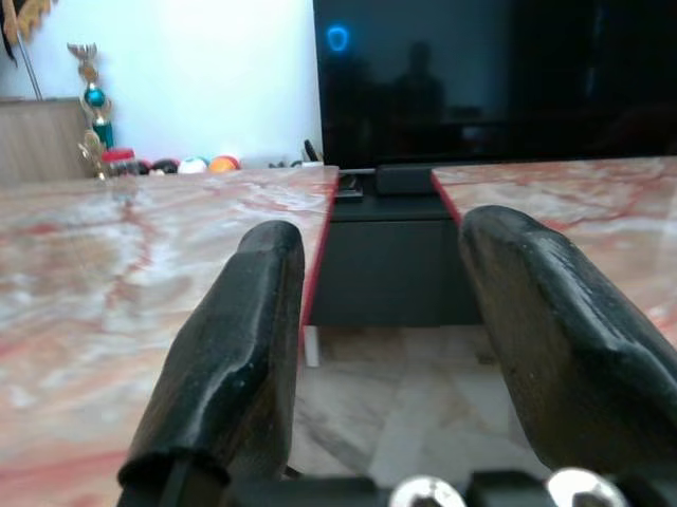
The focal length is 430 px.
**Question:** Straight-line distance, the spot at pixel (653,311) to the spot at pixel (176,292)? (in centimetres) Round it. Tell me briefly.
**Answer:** Straight line: 38 cm.

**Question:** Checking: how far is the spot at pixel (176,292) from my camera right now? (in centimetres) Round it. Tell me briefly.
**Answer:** Roughly 37 cm.

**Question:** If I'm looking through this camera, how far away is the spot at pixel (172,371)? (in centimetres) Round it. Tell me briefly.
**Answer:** 6 cm from the camera.

